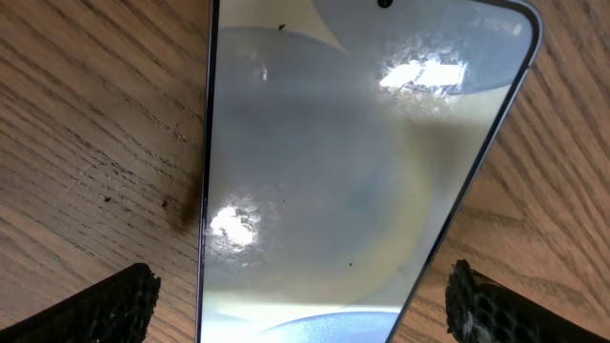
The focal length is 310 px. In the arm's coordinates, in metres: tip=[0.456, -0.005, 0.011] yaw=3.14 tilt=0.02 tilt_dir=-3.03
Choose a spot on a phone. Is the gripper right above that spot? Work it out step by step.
Phone: pixel (363, 87)
Spot straight below the gripper: (302, 263)
Gap right in the picture ≈ 0.015 m
Gap up in the picture ≈ 0.057 m
Picture right, in the arm's axes = (cos(yaw), sin(yaw)) = (cos(3.14), sin(3.14)) = (-1.000, 0.002)
Picture up, in the arm's axes = (-sin(yaw), cos(yaw)) = (-0.002, -1.000)
Move = gap right · picture right + gap up · picture up = 0.015 · (-1.000, 0.002) + 0.057 · (-0.002, -1.000) = (-0.015, -0.057) m
New position = tip + move = (0.456, -0.005) + (-0.015, -0.057) = (0.441, -0.062) m
Length of the move = √((-0.015)² + (-0.057)²) = 0.059 m
Lined up (within 0.02 m)? 0.059 ≥ 0.02, so no
